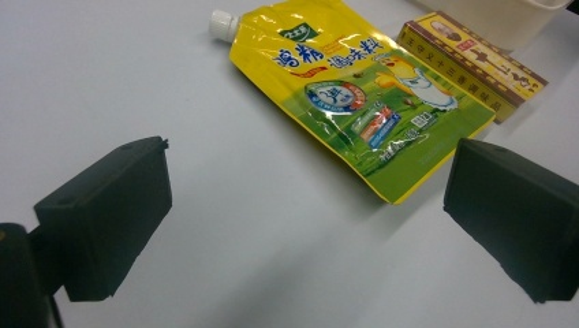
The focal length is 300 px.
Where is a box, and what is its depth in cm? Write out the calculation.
Location: (471, 62)
Edge pixels: (404, 23), (522, 102)
Size in pixels = sqrt((522 - 404)**2 + (102 - 23)**2) = 142 px
Physical size ~ 11.9 cm
Depth = focal length * physical size / size in pixels = 300 * 11.9 / 142 = 25.1 cm
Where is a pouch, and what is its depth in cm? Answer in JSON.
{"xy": [355, 96], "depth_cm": 20.2}
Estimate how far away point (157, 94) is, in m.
0.200
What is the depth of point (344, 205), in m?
0.176
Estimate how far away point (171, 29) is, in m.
0.244
